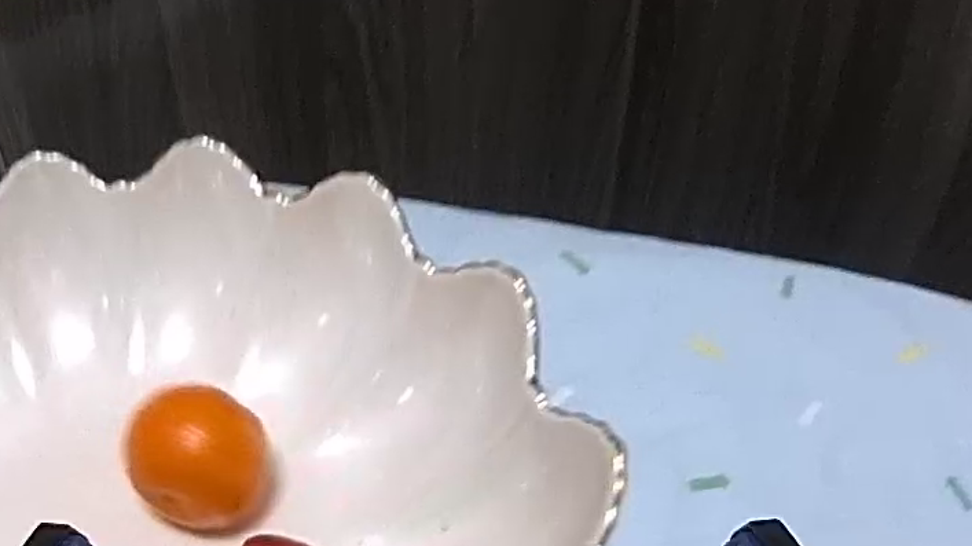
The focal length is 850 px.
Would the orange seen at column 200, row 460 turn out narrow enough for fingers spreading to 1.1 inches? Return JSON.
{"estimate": false}
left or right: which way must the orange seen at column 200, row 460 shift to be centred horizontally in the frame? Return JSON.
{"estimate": "right"}
